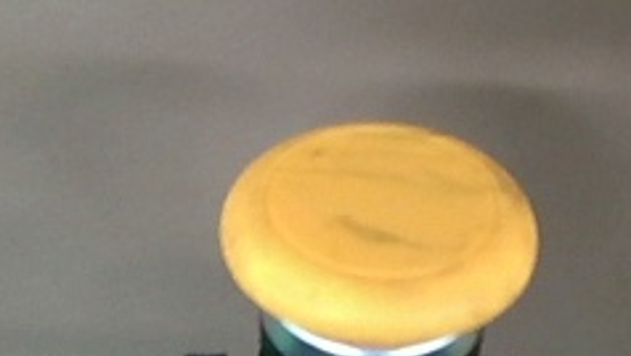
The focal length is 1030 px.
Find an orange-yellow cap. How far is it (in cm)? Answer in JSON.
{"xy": [377, 235], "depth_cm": 11.9}
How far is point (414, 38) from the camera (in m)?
0.200
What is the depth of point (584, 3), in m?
0.197
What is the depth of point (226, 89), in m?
0.203
